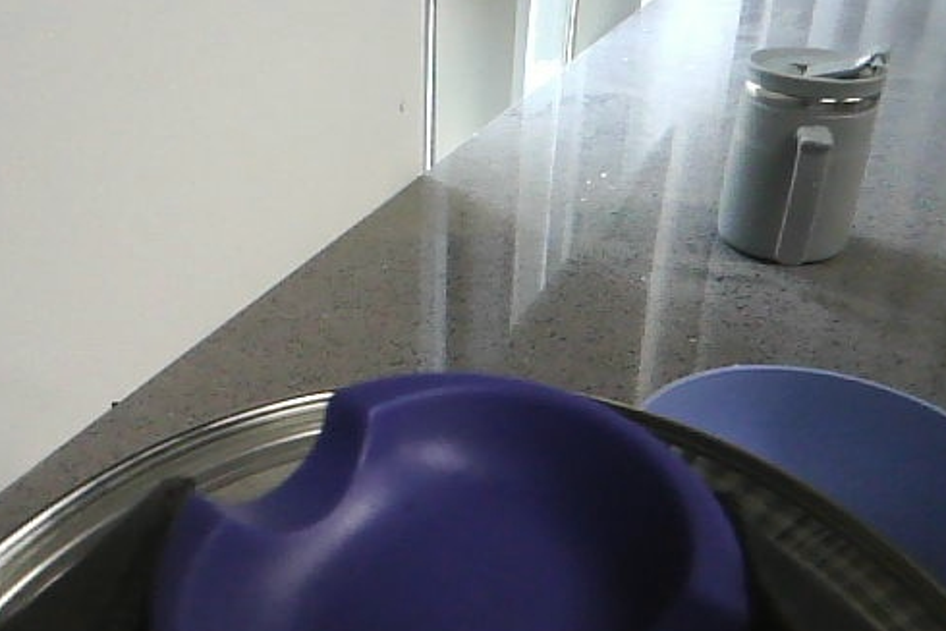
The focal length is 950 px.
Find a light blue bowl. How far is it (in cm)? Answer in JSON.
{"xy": [908, 466], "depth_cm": 38.5}
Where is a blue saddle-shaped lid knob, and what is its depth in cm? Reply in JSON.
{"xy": [487, 591], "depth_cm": 10.6}
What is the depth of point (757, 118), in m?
0.618
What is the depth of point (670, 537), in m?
0.104
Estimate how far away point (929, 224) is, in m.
0.704
